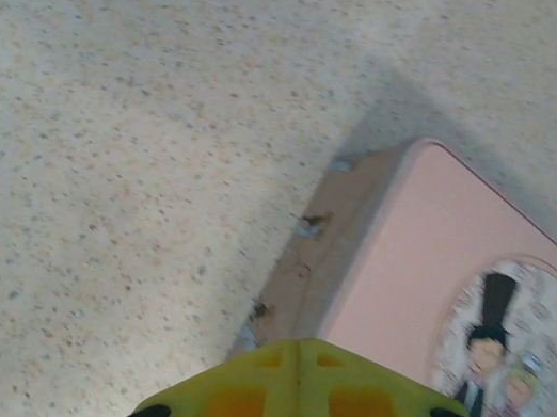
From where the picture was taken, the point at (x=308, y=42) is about 11 in away.
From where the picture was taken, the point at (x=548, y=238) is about 9 in away.
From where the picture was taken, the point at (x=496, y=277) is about 9 in away.
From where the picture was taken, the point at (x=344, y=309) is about 7 in away.
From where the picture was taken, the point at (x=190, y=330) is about 10 in away.
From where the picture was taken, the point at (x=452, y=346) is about 8 in away.
